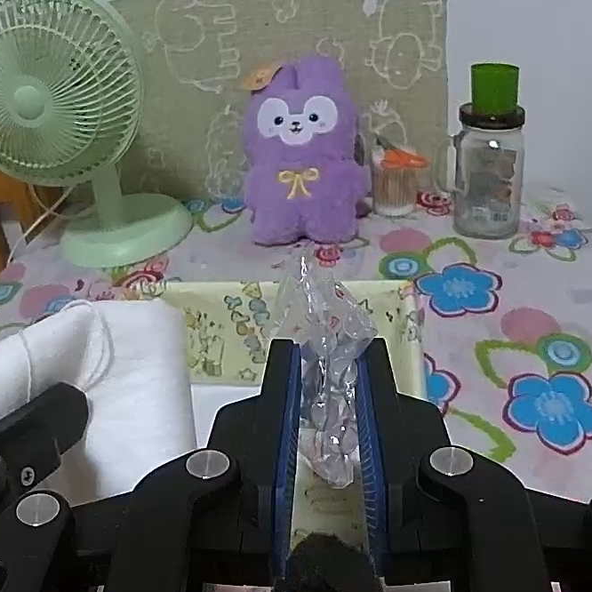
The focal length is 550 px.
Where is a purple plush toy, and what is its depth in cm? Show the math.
Position in the image: (307, 184)
Edges: (245, 150), (353, 147)
Size in pixels = √((353 − 245)² + (150 − 147)²) = 108 px
True size ≈ 12.3 cm
Distance = focal length × true size ÷ size in pixels = 550 × 12.3 ÷ 108 = 62.6 cm
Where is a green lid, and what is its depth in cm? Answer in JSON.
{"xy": [494, 80], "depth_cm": 52.6}
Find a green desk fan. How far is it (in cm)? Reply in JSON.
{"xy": [44, 76], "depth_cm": 45.5}
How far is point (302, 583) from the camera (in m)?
0.213
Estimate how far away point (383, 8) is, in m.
0.630
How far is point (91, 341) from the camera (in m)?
0.153
